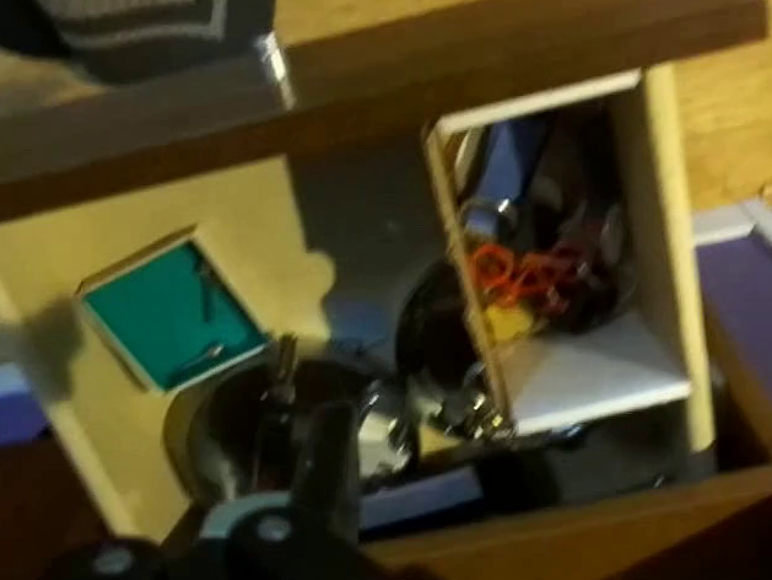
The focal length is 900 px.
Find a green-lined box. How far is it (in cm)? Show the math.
Position in the image: (173, 315)
Edge pixels: (133, 268), (212, 373)
Apparent size = √((212 − 133)² + (373 − 268)²) = 131 px
True size ≈ 6.8 cm
Depth = focal length × true size / apparent size = 900 × 6.8 / 131 = 46.7 cm
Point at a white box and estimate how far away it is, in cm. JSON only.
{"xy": [603, 375], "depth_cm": 40.4}
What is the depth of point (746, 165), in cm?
141.0
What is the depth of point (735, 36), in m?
0.295
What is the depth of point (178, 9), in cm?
130.6
